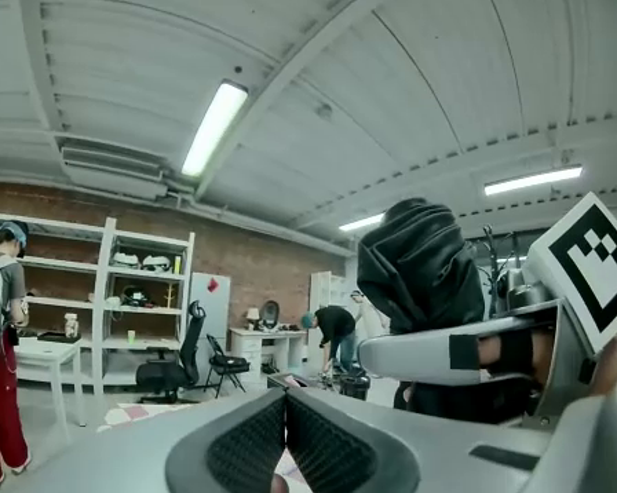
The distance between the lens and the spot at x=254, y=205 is 3.75 m.
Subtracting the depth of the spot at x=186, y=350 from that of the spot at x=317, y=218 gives 2.13 m.
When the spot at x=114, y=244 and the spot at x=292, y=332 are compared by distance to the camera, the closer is the spot at x=114, y=244.
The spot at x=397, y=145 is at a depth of 2.27 m.
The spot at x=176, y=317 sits 2.53 m from the camera.
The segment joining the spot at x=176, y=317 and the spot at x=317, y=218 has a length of 2.85 m.
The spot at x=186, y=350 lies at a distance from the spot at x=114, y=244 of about 1.81 m.
